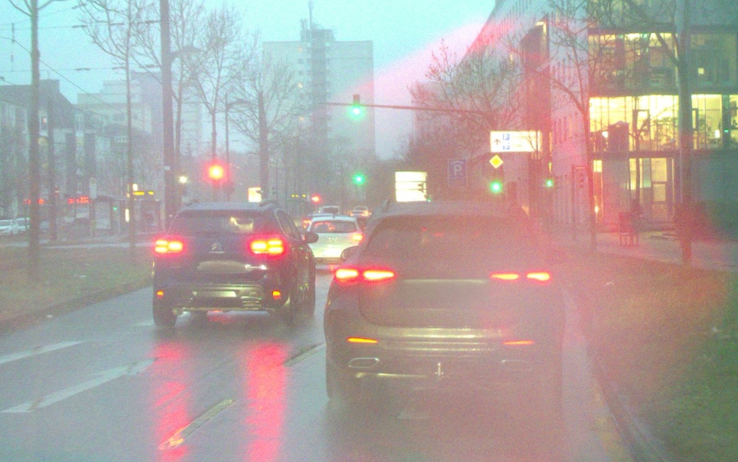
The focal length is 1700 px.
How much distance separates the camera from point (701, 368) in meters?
13.8

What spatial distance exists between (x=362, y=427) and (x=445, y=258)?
4.44 ft

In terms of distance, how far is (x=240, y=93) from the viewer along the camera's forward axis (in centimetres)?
6966

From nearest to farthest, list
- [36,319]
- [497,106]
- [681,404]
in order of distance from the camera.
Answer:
[681,404]
[36,319]
[497,106]

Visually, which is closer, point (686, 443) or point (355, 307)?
point (686, 443)

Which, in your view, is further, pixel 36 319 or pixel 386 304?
pixel 36 319

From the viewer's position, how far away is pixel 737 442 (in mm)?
9664

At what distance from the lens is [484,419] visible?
12.2 m

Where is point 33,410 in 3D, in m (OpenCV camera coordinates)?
(-2.59, 1.38, 13.10)

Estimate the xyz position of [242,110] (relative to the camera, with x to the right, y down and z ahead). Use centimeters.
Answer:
(-520, -491, 6975)

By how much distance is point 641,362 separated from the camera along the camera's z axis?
48.6 ft

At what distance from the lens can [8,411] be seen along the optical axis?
42.0 feet

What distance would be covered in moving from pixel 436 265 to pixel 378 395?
3.35 ft

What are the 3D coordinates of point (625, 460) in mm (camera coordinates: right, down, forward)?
(1846, 1636, 12161)

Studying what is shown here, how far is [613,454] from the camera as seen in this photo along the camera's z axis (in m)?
12.1

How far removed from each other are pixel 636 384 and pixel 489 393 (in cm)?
106

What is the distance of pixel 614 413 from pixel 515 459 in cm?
78

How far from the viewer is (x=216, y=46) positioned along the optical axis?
56893 millimetres

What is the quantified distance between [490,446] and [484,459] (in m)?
0.11

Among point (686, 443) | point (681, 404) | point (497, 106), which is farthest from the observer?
point (497, 106)

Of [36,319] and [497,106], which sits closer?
[36,319]

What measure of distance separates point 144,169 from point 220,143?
74.4ft

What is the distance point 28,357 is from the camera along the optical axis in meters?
17.5
